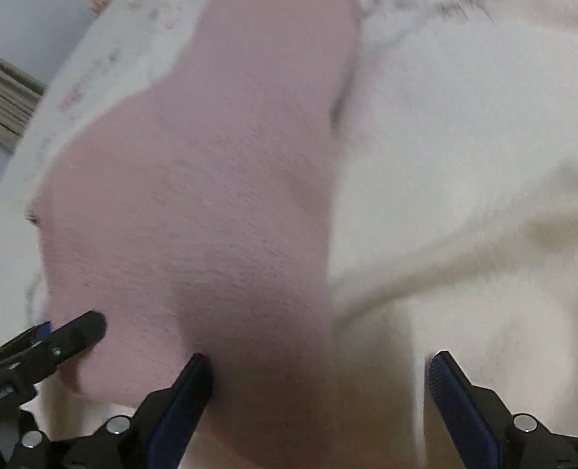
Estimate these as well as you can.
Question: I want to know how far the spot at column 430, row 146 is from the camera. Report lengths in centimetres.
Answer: The camera sees the spot at column 430, row 146 at a depth of 14.5 centimetres.

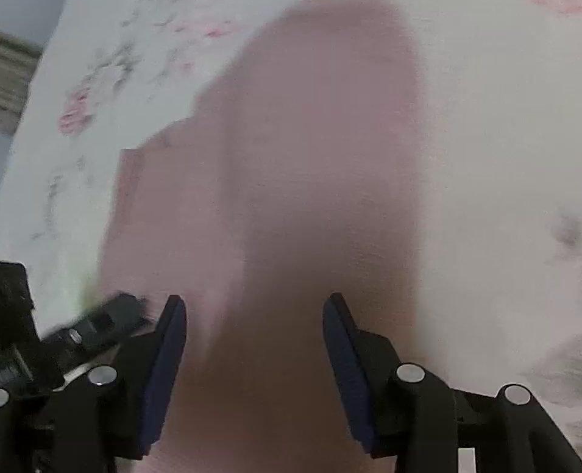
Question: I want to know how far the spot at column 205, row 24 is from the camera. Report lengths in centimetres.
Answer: The camera sees the spot at column 205, row 24 at a depth of 37.2 centimetres.

